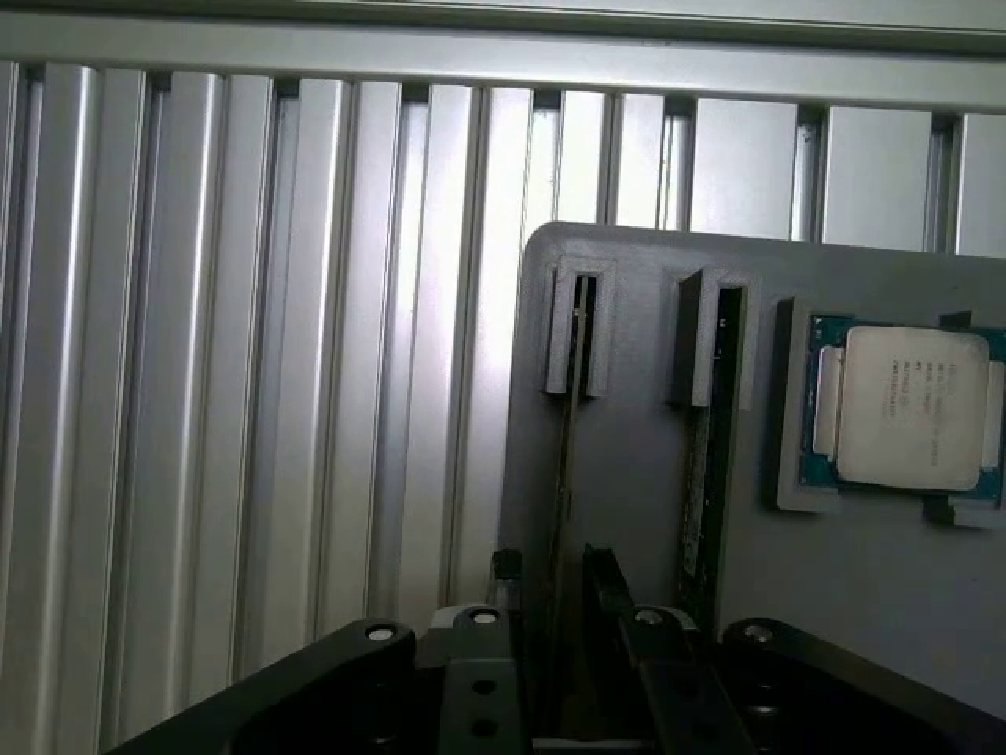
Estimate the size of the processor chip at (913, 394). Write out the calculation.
Actual span ≈ 4.3 cm
Edge pixels: (905, 488), (920, 327)
Apparent span = √((920 − 905)² + (488 − 327)²) = 162 px
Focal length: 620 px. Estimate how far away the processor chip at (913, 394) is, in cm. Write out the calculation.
Distance = focal length × actual span / apparent span = 620 × 4.3 / 162 = 16.5 cm
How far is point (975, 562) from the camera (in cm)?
17.4
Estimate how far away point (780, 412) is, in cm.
16.8
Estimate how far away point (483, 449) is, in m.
0.18
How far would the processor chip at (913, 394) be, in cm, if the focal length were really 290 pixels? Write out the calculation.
Distance = focal length × actual span / apparent span = 290 × 4.3 / 162 = 7.7 cm
